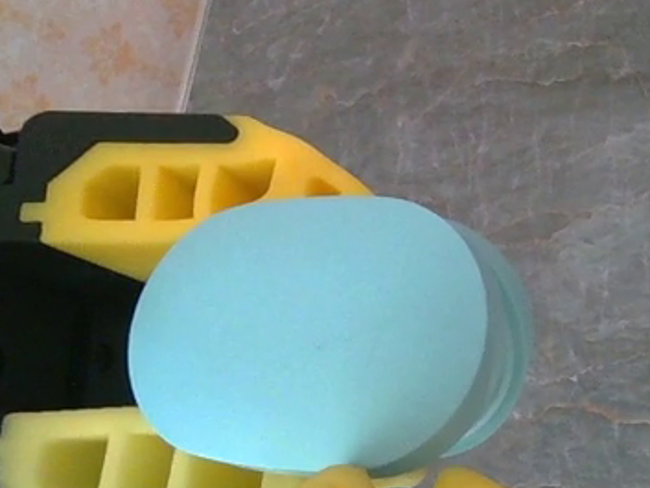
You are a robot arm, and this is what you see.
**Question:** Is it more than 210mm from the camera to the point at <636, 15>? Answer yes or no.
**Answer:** yes

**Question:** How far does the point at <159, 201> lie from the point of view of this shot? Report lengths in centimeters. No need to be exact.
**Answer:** 14cm

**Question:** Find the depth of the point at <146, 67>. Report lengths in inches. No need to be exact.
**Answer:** 28in

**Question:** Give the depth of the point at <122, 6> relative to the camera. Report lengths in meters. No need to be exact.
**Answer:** 0.70m

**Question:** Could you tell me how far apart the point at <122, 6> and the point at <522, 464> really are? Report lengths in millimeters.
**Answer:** 553mm

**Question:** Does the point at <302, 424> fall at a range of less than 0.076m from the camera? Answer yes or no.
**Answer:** no

